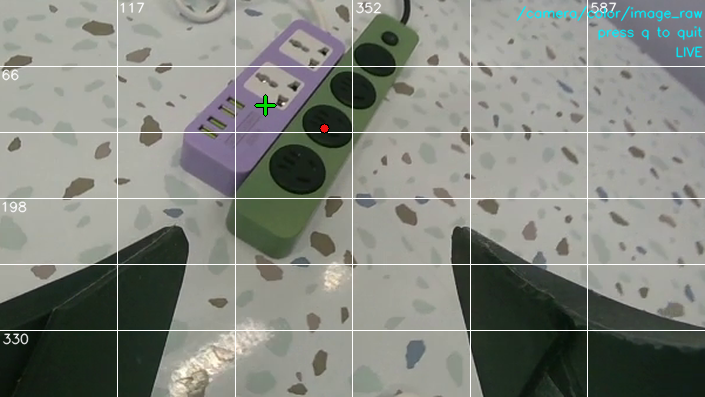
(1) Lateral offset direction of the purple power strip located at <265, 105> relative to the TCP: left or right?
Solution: left
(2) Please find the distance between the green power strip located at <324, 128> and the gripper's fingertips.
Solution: 175 millimeters
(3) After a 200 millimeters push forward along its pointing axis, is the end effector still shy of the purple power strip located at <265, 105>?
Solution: no
